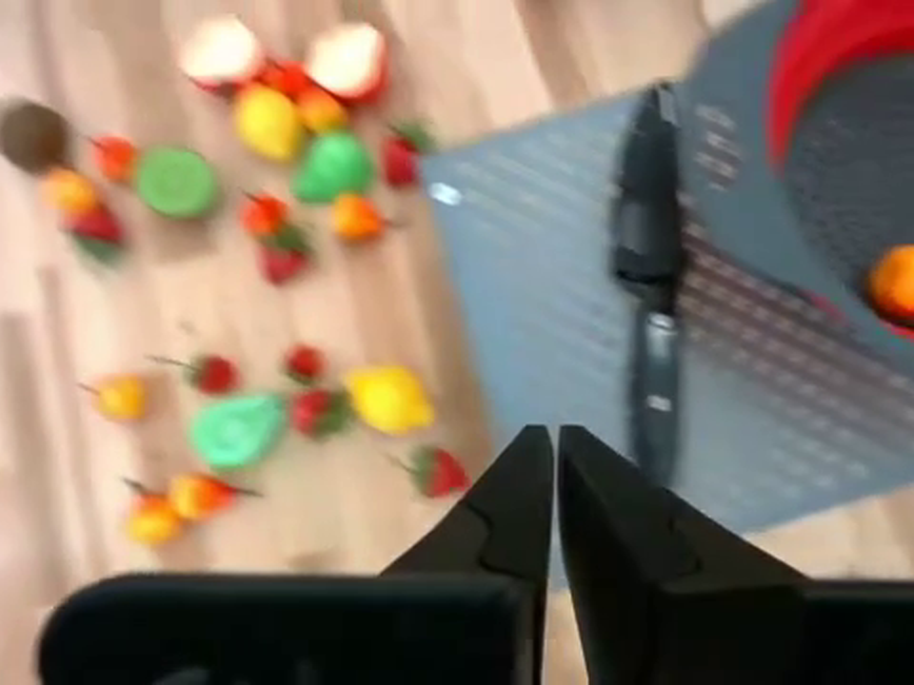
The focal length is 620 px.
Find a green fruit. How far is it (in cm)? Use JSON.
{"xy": [336, 172], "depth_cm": 43.1}
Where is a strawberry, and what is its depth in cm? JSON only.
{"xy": [301, 362], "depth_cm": 42.0}
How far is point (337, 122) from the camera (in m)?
0.442
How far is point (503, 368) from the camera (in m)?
0.291
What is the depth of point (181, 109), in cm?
46.5
